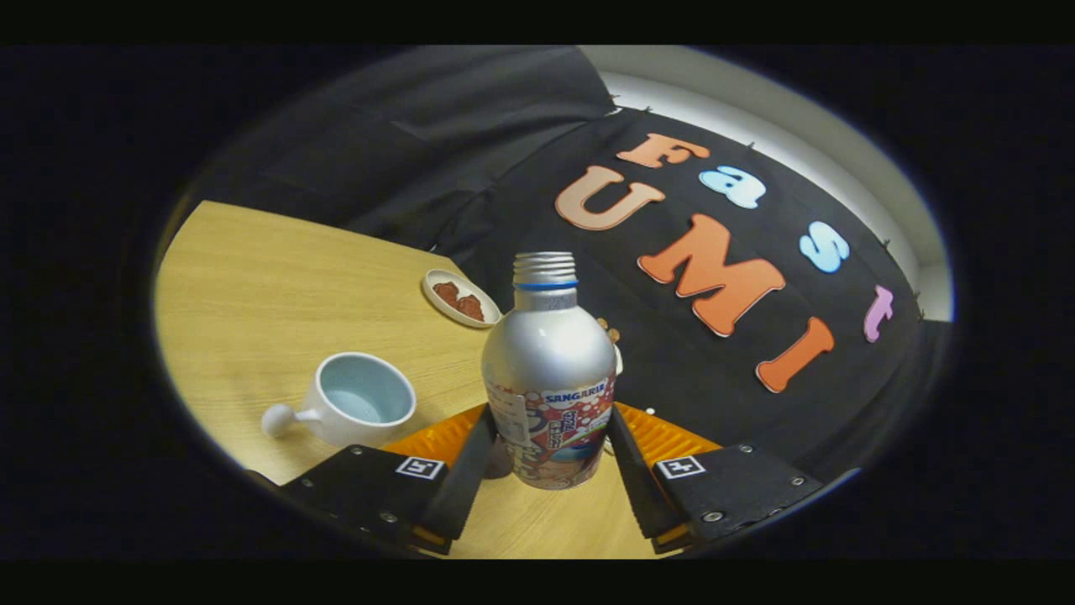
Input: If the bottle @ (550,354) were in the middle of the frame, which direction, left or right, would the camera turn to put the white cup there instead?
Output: left
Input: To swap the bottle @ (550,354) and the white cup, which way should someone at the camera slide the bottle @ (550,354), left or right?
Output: left
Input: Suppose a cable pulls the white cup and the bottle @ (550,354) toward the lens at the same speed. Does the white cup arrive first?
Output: no
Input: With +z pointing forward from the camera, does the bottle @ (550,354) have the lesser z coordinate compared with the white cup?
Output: yes
